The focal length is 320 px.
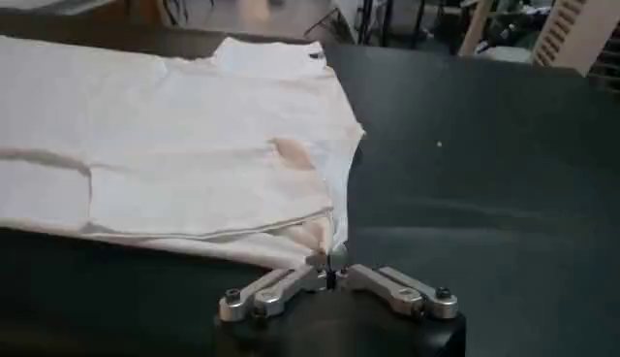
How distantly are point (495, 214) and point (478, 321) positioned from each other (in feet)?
0.372

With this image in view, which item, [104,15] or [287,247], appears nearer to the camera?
[287,247]

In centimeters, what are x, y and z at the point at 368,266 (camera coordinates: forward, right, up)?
(24.2, 4.3, -6.3)

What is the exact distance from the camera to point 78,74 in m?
0.439

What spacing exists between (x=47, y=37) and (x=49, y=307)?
0.575 meters

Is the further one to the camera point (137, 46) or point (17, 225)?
point (137, 46)

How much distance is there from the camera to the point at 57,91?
40.4cm

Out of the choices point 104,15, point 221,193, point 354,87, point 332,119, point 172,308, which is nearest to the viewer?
point 172,308

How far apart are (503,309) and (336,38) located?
3363mm

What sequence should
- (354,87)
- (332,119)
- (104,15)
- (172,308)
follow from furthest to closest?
(104,15) → (354,87) → (332,119) → (172,308)

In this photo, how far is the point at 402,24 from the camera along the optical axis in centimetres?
356.6

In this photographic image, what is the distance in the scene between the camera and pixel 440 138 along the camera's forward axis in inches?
14.91

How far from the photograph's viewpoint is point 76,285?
217mm

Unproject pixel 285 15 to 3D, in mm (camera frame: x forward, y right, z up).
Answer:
(3810, -330, 2033)

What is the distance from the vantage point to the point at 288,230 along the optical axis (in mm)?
251

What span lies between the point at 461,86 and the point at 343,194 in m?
0.330

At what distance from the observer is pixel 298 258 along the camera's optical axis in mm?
231

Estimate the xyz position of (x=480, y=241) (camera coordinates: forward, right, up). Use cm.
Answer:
(26.5, 14.2, -4.9)

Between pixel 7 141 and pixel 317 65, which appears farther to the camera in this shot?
pixel 317 65

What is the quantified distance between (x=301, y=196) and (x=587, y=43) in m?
1.173

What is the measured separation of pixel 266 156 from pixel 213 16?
12.865ft

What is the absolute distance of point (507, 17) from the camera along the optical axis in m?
1.317

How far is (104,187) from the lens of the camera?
274 millimetres
